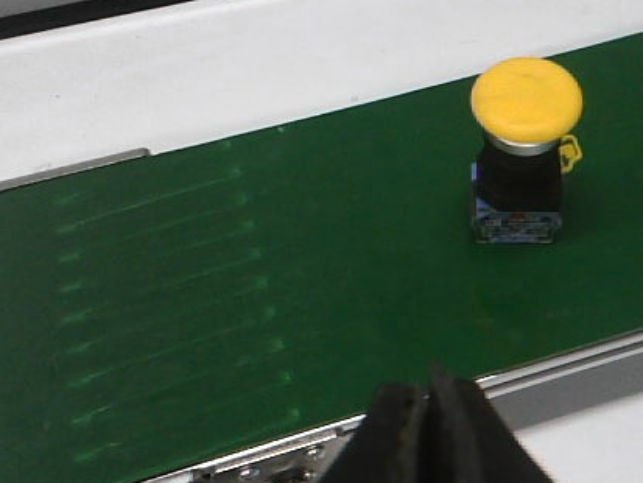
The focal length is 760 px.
Q1. Turning the camera which way, left or right, would succeed in moving the yellow button near column 527, row 100 toward the centre of the frame?
A) right
B) left
A1. A)

Q2. If the green conveyor belt near column 198, row 303 is struck on the side facing toward the yellow button near column 527, row 100, which way does it get knocked from the camera's view, left or right?
A) right
B) left
A2. B)

Q3. Were the photo printed and hung upside down on a wall, which of the yellow button near column 527, row 100 or the green conveyor belt near column 198, row 303 would be seen nearer the ceiling?
A) the green conveyor belt
B) the yellow button
A3. A)

